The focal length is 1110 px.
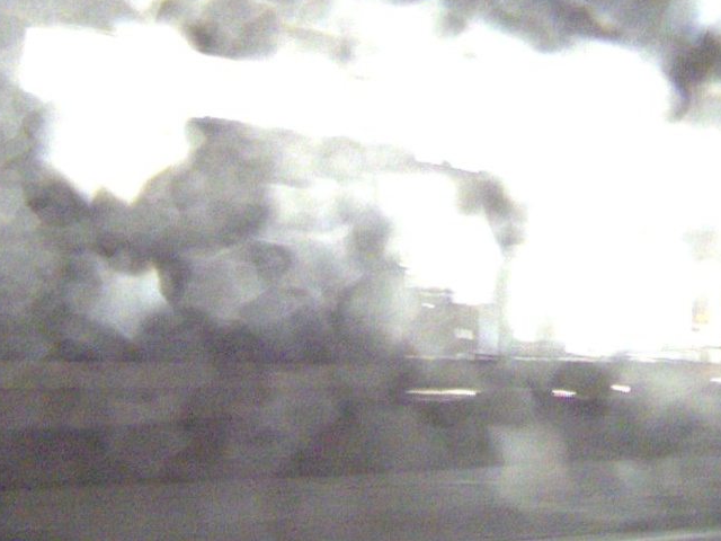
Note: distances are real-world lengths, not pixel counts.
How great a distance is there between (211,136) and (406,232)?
4856 mm

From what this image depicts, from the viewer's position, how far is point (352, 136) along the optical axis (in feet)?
74.6

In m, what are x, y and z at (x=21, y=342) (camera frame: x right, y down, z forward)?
(-5.91, 1.19, 19.08)

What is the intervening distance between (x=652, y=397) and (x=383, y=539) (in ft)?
41.2

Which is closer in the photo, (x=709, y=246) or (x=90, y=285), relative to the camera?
(x=90, y=285)

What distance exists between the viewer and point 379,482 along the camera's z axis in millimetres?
12893

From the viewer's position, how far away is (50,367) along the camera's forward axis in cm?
1926

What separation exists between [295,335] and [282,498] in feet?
35.1

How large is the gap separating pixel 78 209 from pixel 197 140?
8.54ft

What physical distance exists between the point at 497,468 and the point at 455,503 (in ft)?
10.0

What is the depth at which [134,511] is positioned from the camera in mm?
10366

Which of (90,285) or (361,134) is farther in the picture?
(361,134)

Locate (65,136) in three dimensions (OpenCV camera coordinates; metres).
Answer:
(-5.19, -2.24, 19.52)

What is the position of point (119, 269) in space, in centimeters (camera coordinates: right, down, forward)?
(-444, -1, 2037)

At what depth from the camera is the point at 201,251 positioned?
21.3 meters

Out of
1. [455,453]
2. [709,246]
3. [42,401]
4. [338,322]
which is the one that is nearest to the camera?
[455,453]

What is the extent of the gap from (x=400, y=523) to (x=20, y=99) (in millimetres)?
12048

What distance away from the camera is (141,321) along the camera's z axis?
20.3 meters

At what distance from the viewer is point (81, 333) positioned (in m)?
19.7

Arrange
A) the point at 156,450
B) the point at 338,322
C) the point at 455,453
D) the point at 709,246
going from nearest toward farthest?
the point at 156,450 → the point at 455,453 → the point at 338,322 → the point at 709,246

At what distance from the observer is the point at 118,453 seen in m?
14.0

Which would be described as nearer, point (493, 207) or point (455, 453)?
point (455, 453)

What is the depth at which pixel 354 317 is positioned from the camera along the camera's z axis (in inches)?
899
